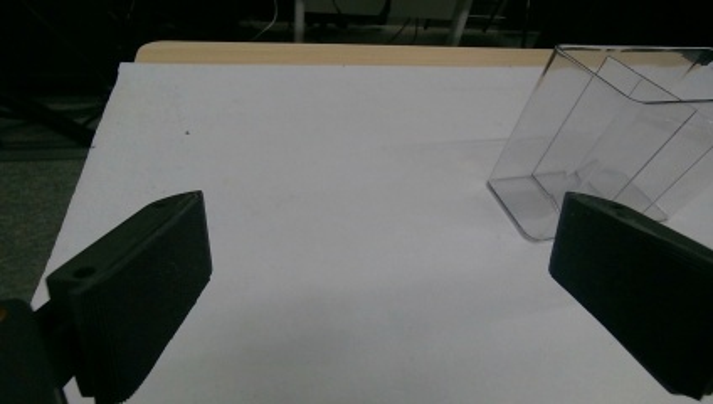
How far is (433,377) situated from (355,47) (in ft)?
1.266

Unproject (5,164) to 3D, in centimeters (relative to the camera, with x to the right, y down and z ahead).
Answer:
(-98.2, -10.7, 101.5)

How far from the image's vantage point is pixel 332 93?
33.0 centimetres

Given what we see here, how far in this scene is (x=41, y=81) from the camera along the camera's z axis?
1.142 m

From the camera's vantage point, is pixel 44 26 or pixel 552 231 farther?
pixel 44 26

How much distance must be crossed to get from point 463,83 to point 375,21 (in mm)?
1662

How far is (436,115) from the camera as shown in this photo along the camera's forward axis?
32.8cm

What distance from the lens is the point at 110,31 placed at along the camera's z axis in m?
1.146

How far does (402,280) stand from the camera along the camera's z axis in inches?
8.02

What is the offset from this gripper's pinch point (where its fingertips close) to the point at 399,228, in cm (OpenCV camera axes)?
(1.7, 1.4, 11.8)

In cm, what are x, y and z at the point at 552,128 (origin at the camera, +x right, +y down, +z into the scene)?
(12.1, -4.5, 22.4)

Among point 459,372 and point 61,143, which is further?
point 61,143

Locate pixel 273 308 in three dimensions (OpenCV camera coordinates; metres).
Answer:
(-0.041, 0.053, 0.180)

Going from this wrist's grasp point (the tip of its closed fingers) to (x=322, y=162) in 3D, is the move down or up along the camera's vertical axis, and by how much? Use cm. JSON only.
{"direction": "up", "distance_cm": 3.1}

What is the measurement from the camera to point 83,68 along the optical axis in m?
1.169

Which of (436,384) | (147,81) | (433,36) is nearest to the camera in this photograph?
(436,384)

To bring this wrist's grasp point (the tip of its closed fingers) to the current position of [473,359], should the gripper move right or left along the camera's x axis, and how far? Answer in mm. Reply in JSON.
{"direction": "right", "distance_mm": 47}

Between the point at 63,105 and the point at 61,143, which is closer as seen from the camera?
the point at 61,143

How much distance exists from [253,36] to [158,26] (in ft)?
1.275

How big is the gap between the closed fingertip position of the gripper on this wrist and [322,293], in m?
0.095

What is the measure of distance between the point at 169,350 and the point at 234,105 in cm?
20.0

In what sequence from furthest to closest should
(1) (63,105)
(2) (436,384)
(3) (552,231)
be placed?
(1) (63,105)
(3) (552,231)
(2) (436,384)

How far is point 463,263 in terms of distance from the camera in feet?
0.713

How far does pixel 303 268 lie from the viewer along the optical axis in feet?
0.656

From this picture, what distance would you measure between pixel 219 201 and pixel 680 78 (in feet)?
1.002

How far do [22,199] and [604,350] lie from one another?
1.254 metres

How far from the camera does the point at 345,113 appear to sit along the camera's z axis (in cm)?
31.1
